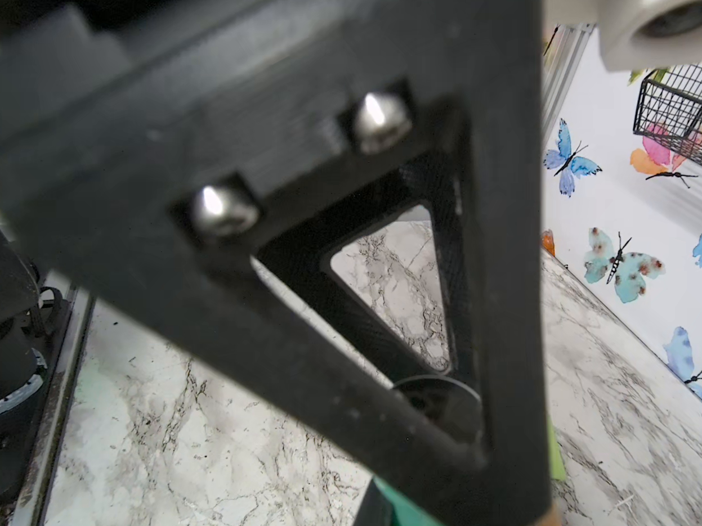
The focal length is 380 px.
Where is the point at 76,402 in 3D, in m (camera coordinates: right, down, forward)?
(-0.239, 0.118, 0.384)

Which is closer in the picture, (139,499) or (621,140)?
(139,499)

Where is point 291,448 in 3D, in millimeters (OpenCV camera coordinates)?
(-51, 161, 360)

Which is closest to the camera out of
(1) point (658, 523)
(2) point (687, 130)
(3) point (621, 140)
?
(1) point (658, 523)

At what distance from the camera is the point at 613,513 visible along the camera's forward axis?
1.051ft

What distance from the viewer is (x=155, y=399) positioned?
39.1 centimetres

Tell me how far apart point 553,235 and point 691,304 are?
0.28 metres

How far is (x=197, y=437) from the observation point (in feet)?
1.19

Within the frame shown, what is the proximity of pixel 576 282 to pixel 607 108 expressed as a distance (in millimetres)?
286

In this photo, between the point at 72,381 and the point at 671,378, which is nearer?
the point at 72,381

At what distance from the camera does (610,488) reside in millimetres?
340

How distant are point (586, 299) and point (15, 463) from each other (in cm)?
70.5

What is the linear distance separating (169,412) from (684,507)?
52.5cm

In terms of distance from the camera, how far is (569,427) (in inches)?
15.41

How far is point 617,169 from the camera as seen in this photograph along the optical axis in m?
0.58

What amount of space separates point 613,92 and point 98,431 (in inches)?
31.48

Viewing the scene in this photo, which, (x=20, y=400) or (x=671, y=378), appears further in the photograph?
(x=671, y=378)

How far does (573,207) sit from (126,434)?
729 mm

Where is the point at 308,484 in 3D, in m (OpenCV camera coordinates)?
(-0.034, 0.182, 0.335)

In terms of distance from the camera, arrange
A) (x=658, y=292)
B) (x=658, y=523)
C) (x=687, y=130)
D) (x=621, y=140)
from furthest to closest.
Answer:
1. (x=621, y=140)
2. (x=658, y=292)
3. (x=687, y=130)
4. (x=658, y=523)

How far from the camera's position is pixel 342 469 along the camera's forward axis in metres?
0.34

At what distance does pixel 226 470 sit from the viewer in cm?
34.2

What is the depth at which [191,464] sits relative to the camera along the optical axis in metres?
0.34
